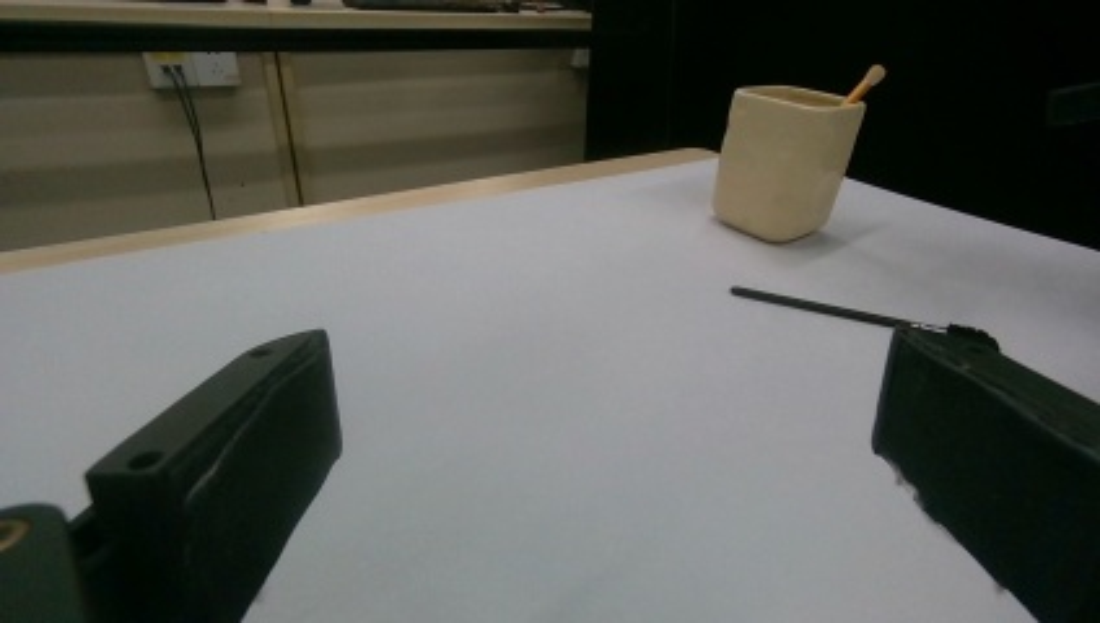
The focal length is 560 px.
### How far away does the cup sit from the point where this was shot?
Roughly 16.5 in.

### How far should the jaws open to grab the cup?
Roughly 3.9 in.

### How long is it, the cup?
Roughly 5.4 in.

